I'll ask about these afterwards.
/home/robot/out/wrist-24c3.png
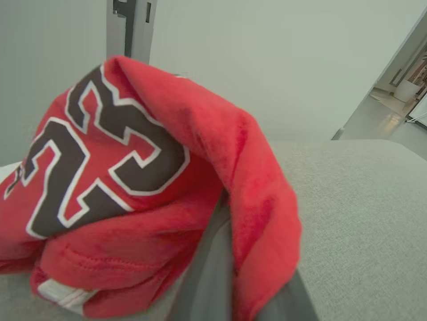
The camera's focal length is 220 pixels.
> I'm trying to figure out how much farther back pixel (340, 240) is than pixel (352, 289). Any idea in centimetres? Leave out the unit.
4.7
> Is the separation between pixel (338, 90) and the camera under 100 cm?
Yes
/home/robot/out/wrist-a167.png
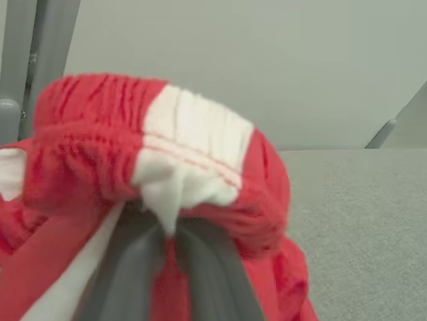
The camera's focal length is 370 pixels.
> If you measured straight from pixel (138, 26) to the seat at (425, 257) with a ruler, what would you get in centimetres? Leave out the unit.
40.6
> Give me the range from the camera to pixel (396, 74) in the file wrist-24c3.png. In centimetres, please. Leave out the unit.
357.5
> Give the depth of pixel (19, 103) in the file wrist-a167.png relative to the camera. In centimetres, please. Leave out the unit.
46.1
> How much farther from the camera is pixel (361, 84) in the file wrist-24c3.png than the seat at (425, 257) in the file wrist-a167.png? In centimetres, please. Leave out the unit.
52.7
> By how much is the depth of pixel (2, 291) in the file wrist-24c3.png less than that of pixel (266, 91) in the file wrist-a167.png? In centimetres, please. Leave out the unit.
55.6
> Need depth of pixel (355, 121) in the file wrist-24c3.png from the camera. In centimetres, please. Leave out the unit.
213.3
